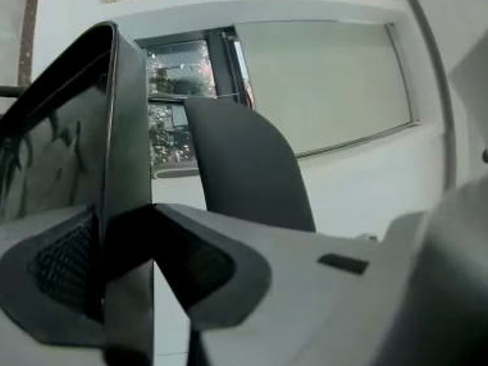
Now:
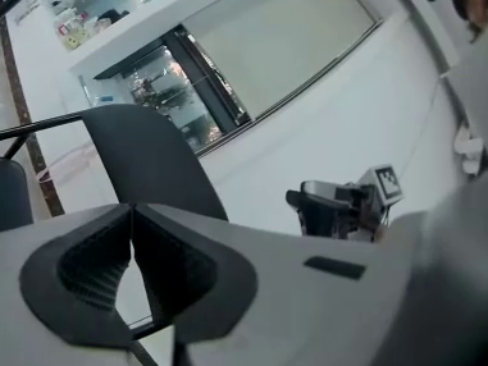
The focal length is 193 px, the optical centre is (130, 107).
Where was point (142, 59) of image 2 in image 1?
[175, 45]
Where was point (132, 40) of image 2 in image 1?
[174, 20]
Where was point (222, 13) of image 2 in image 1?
[278, 35]
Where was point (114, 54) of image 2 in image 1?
[149, 27]
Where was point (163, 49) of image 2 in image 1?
[201, 44]
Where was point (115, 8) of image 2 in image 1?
out of view
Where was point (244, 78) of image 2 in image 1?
[274, 113]
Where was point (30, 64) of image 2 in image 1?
[53, 1]
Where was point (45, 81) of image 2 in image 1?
[62, 25]
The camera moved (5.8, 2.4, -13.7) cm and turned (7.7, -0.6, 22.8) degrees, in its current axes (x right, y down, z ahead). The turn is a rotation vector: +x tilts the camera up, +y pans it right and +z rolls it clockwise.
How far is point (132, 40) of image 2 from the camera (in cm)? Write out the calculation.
Same point in image 1: (174, 20)
Lens distortion: too large to triangulate
Depth by eye ≈ 111.0 cm
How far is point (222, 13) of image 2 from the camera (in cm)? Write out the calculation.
Same point in image 1: (278, 35)
Lens distortion: too large to triangulate
Depth by eye ≈ 108.4 cm
